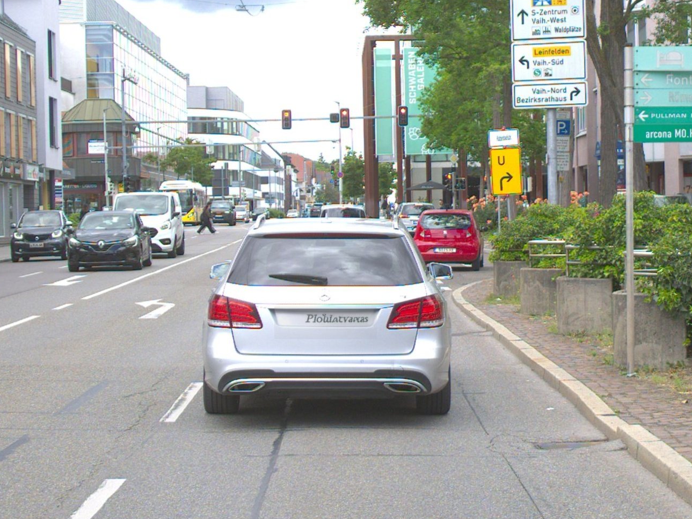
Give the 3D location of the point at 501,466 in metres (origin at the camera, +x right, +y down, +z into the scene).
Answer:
(0.94, 1.24, 11.15)

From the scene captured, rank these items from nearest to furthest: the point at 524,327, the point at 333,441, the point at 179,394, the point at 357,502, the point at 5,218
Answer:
the point at 357,502 < the point at 333,441 < the point at 179,394 < the point at 524,327 < the point at 5,218

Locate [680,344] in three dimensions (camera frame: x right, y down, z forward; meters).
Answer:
(2.90, 0.73, 15.90)

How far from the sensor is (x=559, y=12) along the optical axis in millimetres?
36298

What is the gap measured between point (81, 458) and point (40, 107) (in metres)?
68.7

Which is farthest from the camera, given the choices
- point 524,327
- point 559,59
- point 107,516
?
point 559,59

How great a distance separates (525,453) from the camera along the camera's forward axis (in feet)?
39.5

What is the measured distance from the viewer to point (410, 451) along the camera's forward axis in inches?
467

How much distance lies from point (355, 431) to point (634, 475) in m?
2.66

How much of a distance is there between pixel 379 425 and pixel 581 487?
2784mm

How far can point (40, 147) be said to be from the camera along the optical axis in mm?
78708

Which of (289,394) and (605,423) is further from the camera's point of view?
(605,423)

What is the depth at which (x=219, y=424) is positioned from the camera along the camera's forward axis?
1331 cm

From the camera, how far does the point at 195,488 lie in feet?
33.5

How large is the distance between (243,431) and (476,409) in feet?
7.11

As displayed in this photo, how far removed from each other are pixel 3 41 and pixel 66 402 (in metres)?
58.2

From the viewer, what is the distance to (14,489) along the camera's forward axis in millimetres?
10200

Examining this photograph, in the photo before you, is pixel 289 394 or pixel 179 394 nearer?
pixel 289 394

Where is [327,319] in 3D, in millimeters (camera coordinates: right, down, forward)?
(-126, 404, 12507)

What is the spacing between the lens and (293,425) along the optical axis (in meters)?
13.2

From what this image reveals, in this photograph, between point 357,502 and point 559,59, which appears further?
point 559,59

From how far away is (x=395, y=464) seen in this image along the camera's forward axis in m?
11.2

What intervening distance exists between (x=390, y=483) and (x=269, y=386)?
6.69 feet
